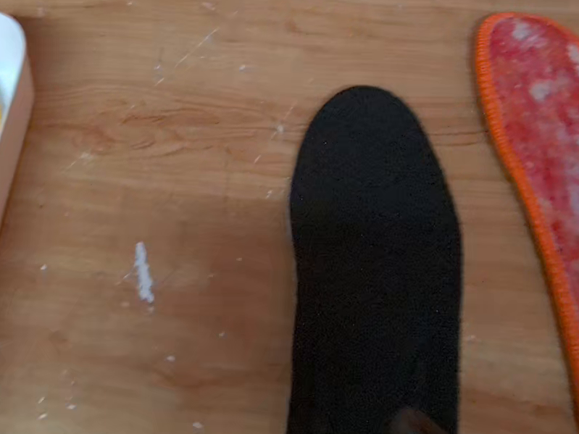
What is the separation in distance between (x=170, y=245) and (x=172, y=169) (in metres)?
0.039

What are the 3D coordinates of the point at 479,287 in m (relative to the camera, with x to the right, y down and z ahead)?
(0.082, 0.028, 0.262)

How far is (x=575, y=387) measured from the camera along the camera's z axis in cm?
25.1

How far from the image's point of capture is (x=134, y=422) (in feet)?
0.690

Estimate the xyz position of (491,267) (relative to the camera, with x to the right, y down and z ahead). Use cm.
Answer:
(8.9, 2.0, 26.7)

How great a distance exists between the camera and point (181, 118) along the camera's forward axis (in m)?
0.264

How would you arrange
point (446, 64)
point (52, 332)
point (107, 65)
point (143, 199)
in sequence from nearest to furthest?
point (52, 332), point (143, 199), point (107, 65), point (446, 64)

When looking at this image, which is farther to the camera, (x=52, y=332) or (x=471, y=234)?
(x=471, y=234)

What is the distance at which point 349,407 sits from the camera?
0.226m

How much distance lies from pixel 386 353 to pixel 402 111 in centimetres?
11.7

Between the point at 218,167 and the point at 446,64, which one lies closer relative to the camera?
the point at 218,167

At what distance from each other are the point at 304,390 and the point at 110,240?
0.109m

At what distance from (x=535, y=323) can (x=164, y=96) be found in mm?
205

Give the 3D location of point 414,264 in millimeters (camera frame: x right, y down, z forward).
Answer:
(53, 19, 252)

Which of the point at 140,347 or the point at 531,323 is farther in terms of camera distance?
the point at 531,323

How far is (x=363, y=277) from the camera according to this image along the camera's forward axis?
0.806 ft

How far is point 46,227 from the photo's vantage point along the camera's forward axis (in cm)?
22.9

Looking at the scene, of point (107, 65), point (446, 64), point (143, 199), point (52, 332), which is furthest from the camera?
point (446, 64)

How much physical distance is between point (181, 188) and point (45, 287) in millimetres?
83

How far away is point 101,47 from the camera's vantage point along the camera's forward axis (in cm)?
27.2

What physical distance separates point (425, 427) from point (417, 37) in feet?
0.833

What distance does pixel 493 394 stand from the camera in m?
0.246

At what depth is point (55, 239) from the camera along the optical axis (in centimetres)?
22.8
